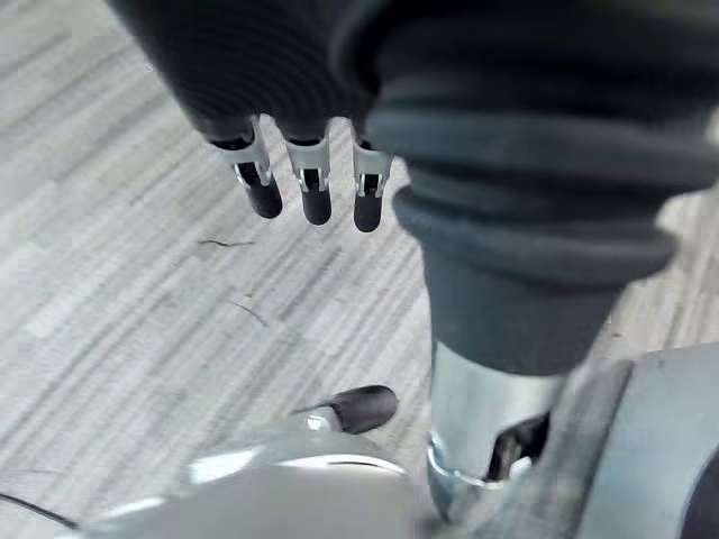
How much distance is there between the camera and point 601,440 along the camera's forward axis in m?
0.586

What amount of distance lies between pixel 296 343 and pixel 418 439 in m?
0.258

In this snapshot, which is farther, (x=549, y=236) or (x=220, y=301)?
(x=220, y=301)

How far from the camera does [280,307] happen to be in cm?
59.7

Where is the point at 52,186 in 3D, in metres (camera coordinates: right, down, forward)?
(-0.563, -0.169, 0.608)

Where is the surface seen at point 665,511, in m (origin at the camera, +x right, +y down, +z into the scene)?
(0.406, 0.313, 0.452)

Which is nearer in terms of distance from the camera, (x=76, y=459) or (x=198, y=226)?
(x=76, y=459)

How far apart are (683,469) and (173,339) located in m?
0.779

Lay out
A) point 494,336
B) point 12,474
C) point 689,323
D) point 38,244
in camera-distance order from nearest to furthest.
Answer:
point 494,336, point 12,474, point 38,244, point 689,323

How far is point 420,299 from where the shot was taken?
2.069ft

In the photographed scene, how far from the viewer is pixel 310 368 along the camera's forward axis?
57.1 centimetres

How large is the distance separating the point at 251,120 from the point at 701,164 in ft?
0.338

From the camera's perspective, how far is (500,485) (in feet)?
0.456

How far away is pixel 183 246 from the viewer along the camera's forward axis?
1.991 ft

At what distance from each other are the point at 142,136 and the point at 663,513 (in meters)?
1.050

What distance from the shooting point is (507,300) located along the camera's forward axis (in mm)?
65

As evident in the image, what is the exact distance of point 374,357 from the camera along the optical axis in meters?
0.589

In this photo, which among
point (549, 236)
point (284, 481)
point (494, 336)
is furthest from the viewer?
point (284, 481)

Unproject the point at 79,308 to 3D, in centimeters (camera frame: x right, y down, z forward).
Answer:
(-46.6, 4.4, 55.3)

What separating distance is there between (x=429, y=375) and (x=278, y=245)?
1.183ft

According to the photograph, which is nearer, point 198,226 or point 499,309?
point 499,309

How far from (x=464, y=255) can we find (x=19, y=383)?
71.9 cm

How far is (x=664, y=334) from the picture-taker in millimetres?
665
